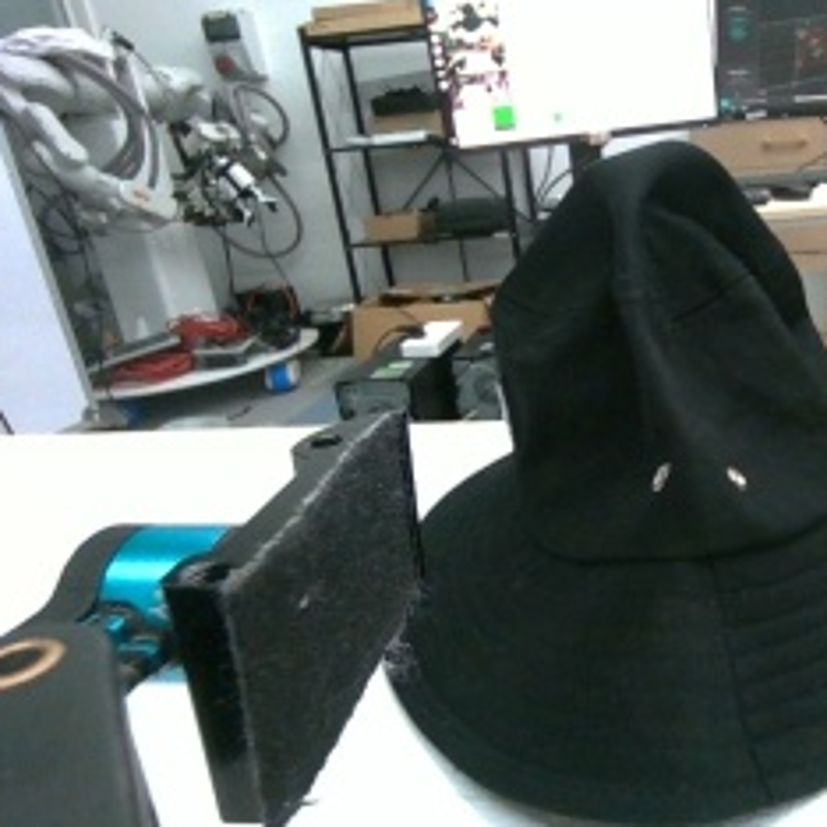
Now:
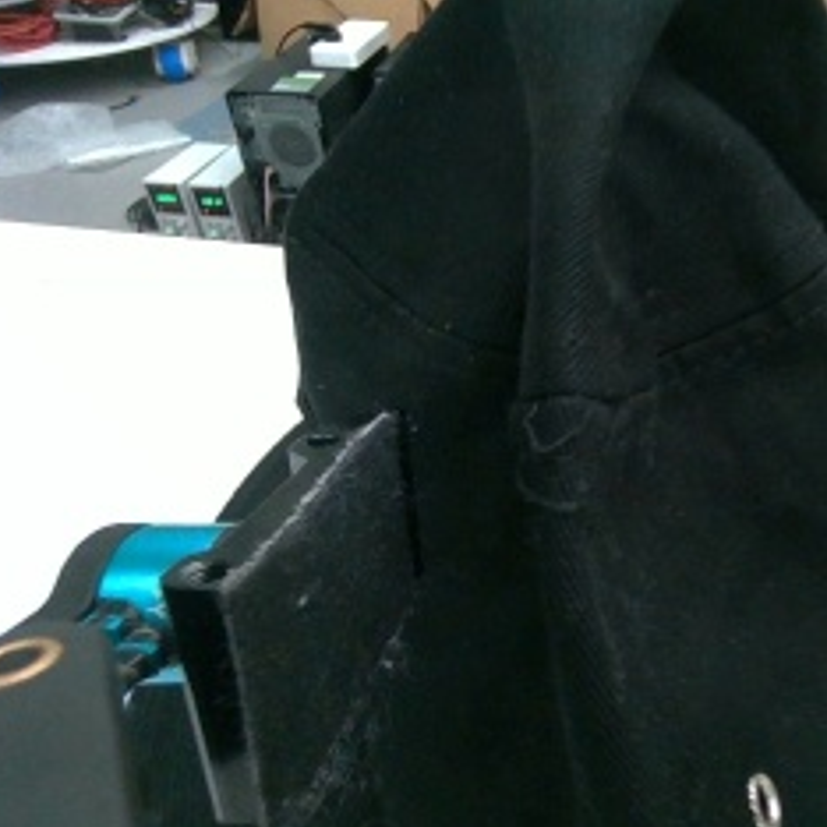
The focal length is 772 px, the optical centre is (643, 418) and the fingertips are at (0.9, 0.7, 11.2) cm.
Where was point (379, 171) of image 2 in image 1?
[537, 269]
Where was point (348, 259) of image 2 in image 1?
[524, 311]
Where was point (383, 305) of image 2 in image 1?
[542, 319]
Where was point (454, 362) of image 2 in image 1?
[580, 321]
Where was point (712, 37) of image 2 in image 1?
[681, 193]
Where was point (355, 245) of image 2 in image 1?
[529, 303]
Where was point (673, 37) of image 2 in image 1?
[662, 191]
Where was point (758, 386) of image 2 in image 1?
[722, 333]
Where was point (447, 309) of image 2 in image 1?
[574, 304]
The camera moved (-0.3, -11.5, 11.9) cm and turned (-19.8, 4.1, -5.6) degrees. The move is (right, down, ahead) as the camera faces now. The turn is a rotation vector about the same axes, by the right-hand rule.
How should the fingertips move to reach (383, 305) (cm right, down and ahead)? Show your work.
Match in image 1: (542, 319)
Lens distortion: small
Without the rotation = (542, 319) rotated by (19.8, -4.1, 5.6) degrees = (495, 6)
Parallax in y = 6 − 305 = -299 px
Pixels from centre = 6 − 418 = -412 px
Depth = (focal length × move down − pixels from centre × move ahead) ÷ parallax = (772 × (-11.5) − (-412) × 11.9) ÷ (-299) = (-8878 − (-4902.8)) ÷ (-299) = -3975.2 ÷ (-299) = 13.3 cm
Right of the camera = (x − centre x) × depth ÷ focal length = (383 − 643) × 13.3 ÷ 772 = -4.5 cm
Down from the camera = (y − centre y) × depth ÷ focal length = (305 − 418) × 13.3 ÷ 772 = -1.9 cm
Offset = (right, down, depth) − fingertips = (-4.5, -1.9, 13.3) − (0.9, 0.7, 11.2) = (-5.4, -2.6, 2.1) cm
If I closed now, would that point be between the fingertips? no
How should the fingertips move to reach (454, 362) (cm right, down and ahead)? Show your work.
Match in image 1: (580, 321)
Lens distortion: small
Without the rotation = (580, 321) rotated by (19.8, -4.1, 5.6) degrees = (538, 14)
Parallax in y = 14 − 362 = -348 px
Pixels from centre = 14 − 418 = -404 px
Depth = (focal length × move down − pixels from centre × move ahead) ÷ parallax = (772 × (-11.5) − (-404) × 11.9) ÷ (-348) = (-8878 − (-4807.6)) ÷ (-348) = -4070.4 ÷ (-348) = 11.7 cm
Right of the camera = (x − centre x) × depth ÷ focal length = (454 − 643) × 11.7 ÷ 772 = -2.9 cm
Down from the camera = (y − centre y) × depth ÷ focal length = (362 − 418) × 11.7 ÷ 772 = -0.8 cm
Offset = (right, down, depth) − fingertips = (-2.9, -0.8, 11.7) − (0.9, 0.7, 11.2) = (-3.8, -1.5, 0.5) cm
If I closed now, would that point be between the fingertips? maybe
